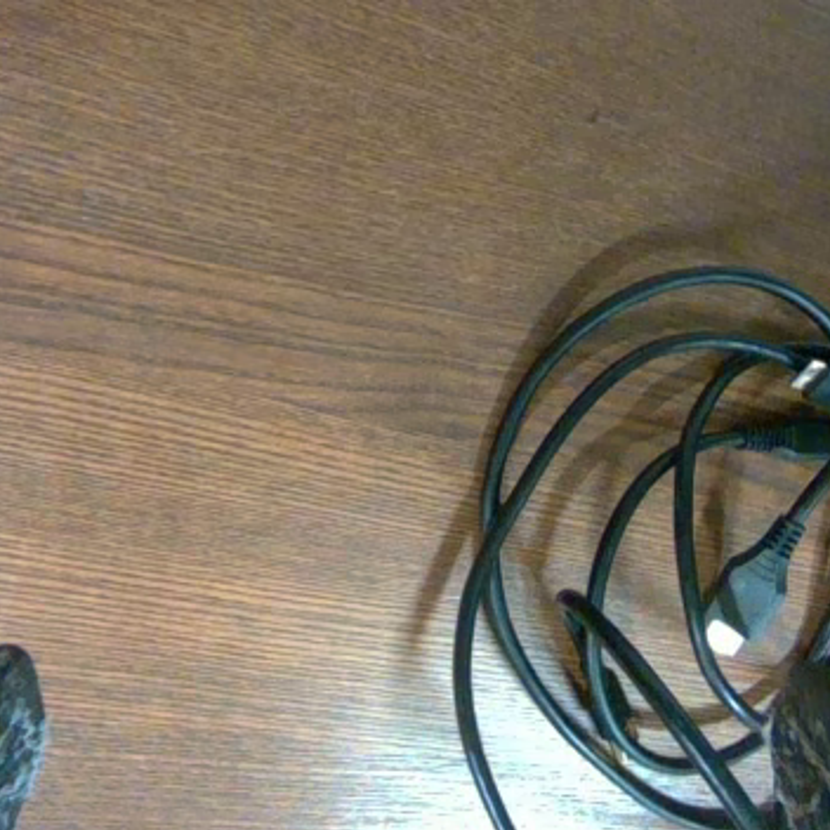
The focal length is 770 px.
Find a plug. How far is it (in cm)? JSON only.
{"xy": [743, 602], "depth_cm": 26.3}
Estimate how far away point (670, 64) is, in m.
0.247
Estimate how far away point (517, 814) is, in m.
0.257
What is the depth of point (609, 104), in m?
0.242
